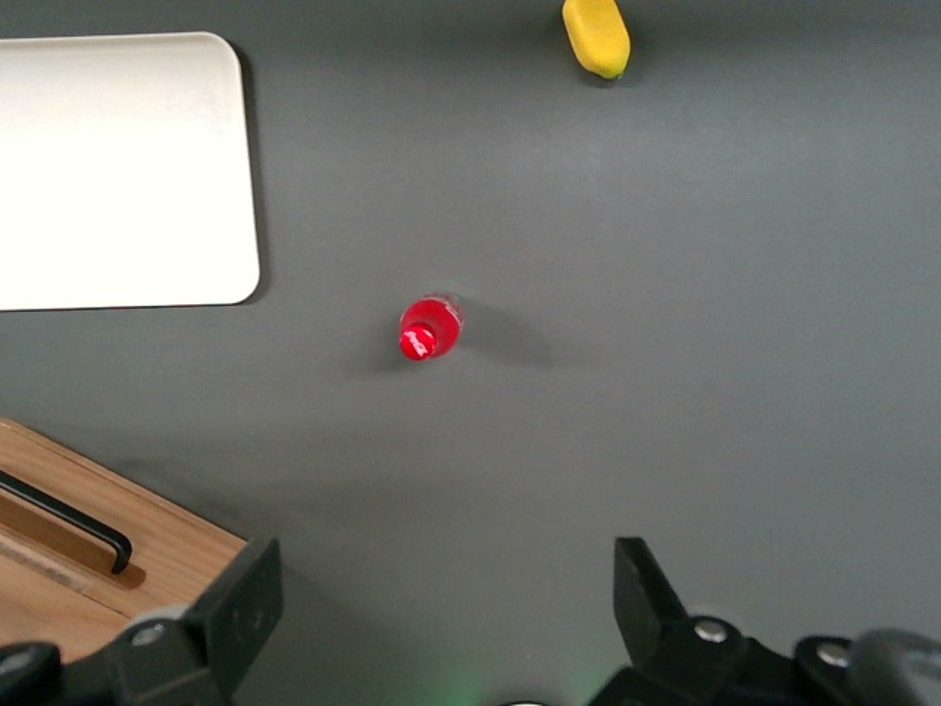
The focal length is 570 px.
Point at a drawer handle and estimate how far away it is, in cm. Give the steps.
Pixel: (69, 516)
Edges: (20, 479), (129, 562)
Apparent size = √((129 - 20)² + (562 - 479)²) = 137 px
Physical size ≈ 13.0 cm
Distance from the camera = focal length · physical size / apparent size = 570 · 13.0 / 137 = 54.1 cm
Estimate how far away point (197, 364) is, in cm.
62.6
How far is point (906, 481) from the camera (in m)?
0.639
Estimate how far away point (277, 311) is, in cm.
61.4
